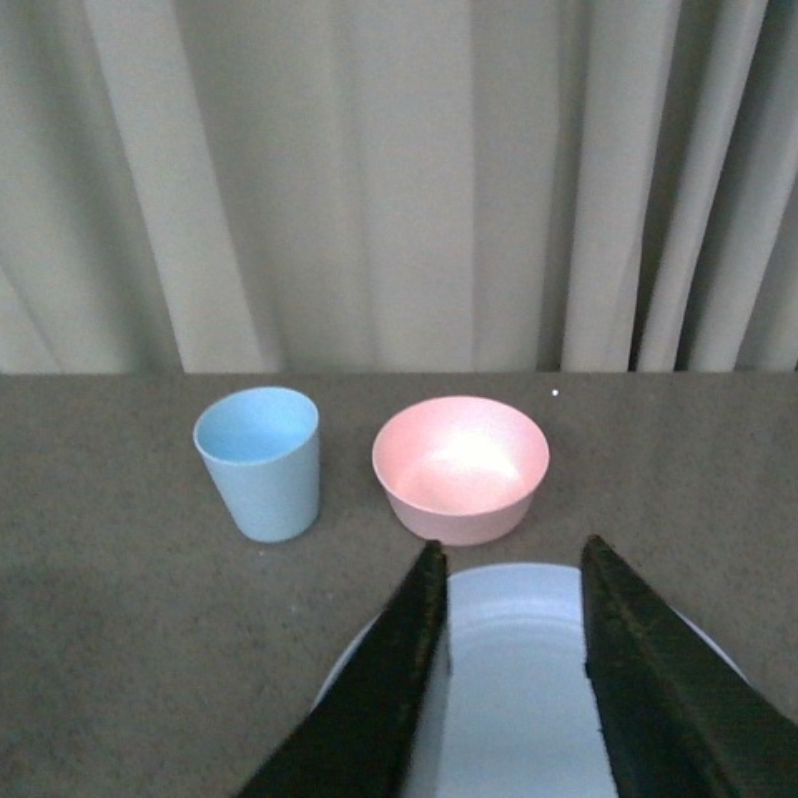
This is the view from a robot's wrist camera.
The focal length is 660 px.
Exceeds 1 in in width: the cup?
Yep.
What depth does the camera see the plate at (inches)?
12.9 in.
Length of the cup (inches)?
3.9 in.
